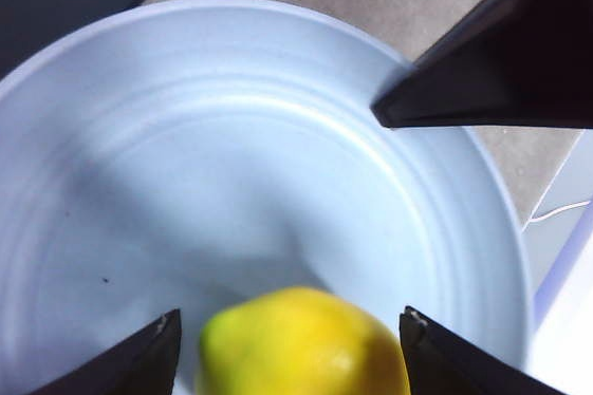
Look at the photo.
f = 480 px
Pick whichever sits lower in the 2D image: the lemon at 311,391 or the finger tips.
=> The lemon at 311,391.
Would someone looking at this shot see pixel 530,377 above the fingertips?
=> No.
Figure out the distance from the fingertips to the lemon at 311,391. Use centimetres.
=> 1.9 cm.
